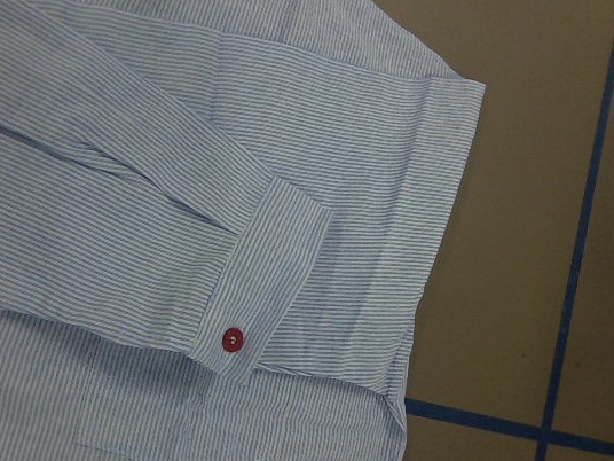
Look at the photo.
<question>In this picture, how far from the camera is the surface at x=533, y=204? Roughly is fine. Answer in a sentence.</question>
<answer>From where the picture was taken, the surface at x=533, y=204 is about 16 inches away.</answer>
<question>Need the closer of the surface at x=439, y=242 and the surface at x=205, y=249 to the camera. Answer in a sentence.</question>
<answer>Checking the surface at x=439, y=242 against the surface at x=205, y=249, the one with less depth is the surface at x=205, y=249.</answer>
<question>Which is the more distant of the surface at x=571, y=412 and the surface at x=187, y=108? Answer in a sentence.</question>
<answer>Of the surface at x=571, y=412 and the surface at x=187, y=108, the more remote from the camera is the surface at x=571, y=412.</answer>
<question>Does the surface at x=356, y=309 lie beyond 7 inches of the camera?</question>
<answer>yes</answer>
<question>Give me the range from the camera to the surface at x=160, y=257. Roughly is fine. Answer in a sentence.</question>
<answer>The z-distance from the camera to the surface at x=160, y=257 is 11 inches.</answer>
